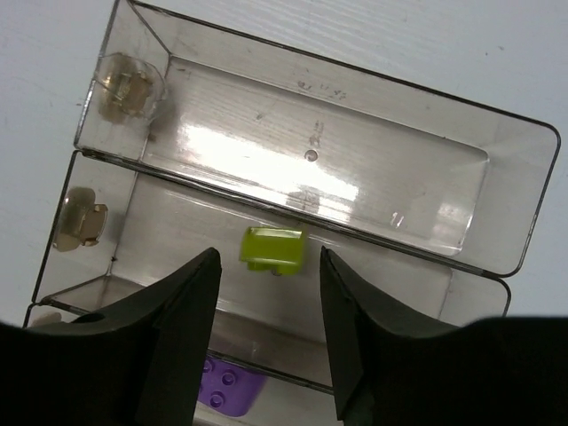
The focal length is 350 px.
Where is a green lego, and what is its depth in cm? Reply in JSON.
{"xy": [275, 248], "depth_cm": 21.0}
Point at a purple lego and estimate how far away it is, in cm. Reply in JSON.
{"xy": [229, 388], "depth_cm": 21.3}
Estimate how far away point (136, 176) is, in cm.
23.2
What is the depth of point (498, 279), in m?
0.17
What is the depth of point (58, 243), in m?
0.18
